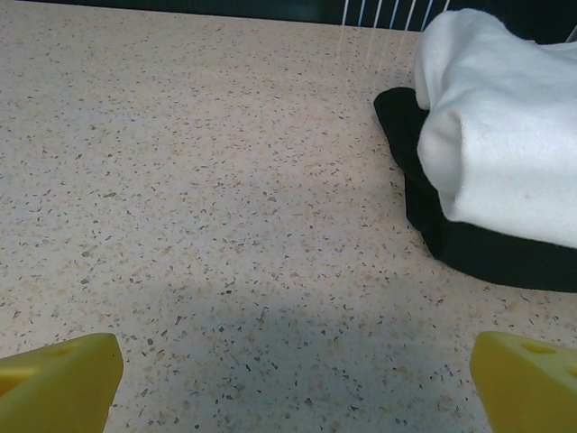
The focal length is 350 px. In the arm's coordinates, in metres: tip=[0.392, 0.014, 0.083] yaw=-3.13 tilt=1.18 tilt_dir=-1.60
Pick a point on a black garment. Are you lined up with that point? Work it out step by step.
Black garment: at (496, 257)
Going straight down, the gripper lands at: (281, 416)
Offset right in the image ≈ 0.095 m
Offset up in the image ≈ 0.056 m
Image right, in the arm's axes = (cos(yaw), sin(yaw)) = (cos(-3.13), sin(-3.13)) = (-1.000, -0.012)
Image up, in the arm's axes = (-sin(yaw), cos(yaw)) = (0.012, -1.000)
Move = offset right × image right + offset up × image up = 0.095 × (-1.000, -0.012) + 0.056 × (0.012, -1.000) = (-0.094, -0.057) m
Target = tip + move = (0.392, 0.014) + (-0.094, -0.057) = (0.298, -0.043) m
Distance to move = √((-0.094)² + (-0.057)²) = 0.110 m
Lined up (within 0.02 m)? 0.110 ≥ 0.02, so no
